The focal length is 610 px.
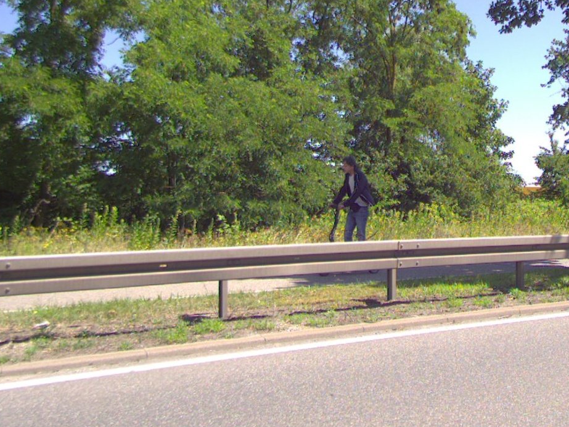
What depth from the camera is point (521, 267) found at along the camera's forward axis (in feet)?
30.5

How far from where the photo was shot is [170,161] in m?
17.1

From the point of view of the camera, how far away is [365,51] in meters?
22.4

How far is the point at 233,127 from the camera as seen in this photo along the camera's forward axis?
1611 cm

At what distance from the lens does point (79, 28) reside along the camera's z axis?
67.4 feet

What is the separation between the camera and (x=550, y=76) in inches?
1171

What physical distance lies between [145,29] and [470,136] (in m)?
17.0

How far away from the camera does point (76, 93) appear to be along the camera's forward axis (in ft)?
57.8

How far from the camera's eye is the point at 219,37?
16508 mm

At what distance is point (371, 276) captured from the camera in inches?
339

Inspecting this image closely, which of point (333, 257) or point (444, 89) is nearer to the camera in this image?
point (333, 257)

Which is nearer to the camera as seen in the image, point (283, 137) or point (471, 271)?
point (471, 271)

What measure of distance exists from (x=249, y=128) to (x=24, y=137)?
310 inches

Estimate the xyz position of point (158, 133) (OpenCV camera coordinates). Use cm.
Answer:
(-320, -200, 1626)

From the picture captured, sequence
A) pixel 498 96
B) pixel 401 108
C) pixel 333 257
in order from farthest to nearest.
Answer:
1. pixel 498 96
2. pixel 401 108
3. pixel 333 257

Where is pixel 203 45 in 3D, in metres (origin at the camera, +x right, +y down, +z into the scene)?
(-2.23, -4.49, 17.17)

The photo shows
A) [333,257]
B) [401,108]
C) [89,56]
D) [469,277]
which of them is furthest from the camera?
[401,108]

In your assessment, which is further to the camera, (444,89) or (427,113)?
(427,113)

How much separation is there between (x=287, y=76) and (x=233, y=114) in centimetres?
420

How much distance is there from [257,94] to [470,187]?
30.8 feet

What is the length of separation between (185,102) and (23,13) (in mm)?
6369

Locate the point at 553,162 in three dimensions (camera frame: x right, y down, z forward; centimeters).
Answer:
(1900, -339, 4066)

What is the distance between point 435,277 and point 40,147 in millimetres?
12002
